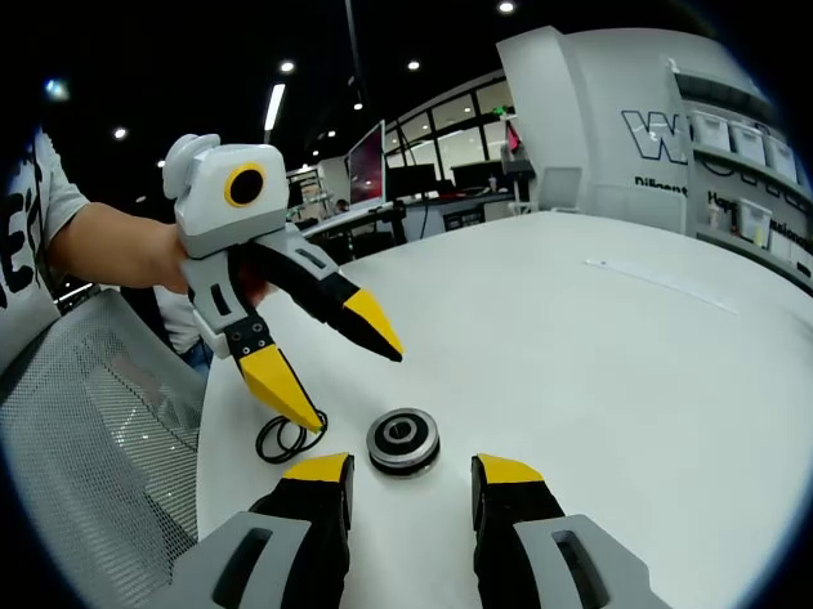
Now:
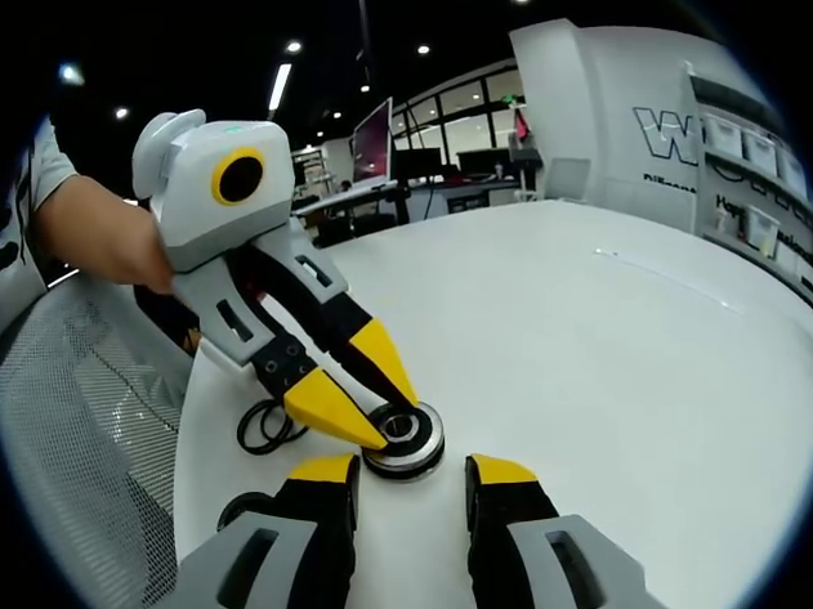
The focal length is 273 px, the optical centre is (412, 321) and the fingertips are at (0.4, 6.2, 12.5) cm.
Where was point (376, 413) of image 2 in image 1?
[383, 419]
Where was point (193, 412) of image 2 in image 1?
[212, 423]
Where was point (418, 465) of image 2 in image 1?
[415, 463]
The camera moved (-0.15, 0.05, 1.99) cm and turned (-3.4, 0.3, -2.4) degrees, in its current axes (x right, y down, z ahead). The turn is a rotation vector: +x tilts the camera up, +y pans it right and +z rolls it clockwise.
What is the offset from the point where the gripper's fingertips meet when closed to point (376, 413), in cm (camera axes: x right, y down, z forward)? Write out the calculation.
In image 1: (383, 419)
Lens distortion: too large to triangulate
Depth by eye ≈ 13.3 cm
Right of the camera ≈ -1.8 cm
Down from the camera ≈ 4.7 cm
Offset = (right, down, depth) − fingertips = (-1.8, 4.7, 13.3) − (0.4, 6.2, 12.5) = (-2.2, -1.5, 0.8) cm
Between the fingers? maybe
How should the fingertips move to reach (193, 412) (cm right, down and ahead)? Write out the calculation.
In image 1: (212, 423)
Lens distortion: too large to triangulate
Depth by eye ≈ 16.9 cm
Right of the camera ≈ -18.8 cm
Down from the camera ≈ 7.9 cm
Offset = (right, down, depth) − fingertips = (-18.8, 7.9, 16.9) − (0.4, 6.2, 12.5) = (-19.2, 1.7, 4.4) cm
Between the fingers? no
